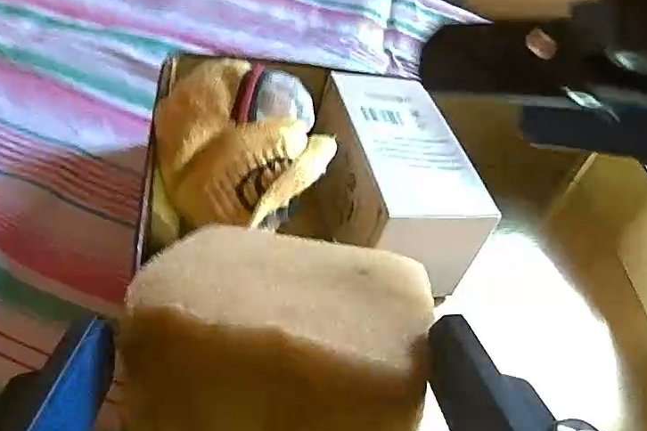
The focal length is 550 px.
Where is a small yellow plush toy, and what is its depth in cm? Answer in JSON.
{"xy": [238, 150], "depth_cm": 18.9}
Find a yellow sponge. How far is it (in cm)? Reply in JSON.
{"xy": [273, 356], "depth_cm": 10.4}
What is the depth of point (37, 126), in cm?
25.3
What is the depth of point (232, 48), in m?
0.337
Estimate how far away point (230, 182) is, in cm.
18.5
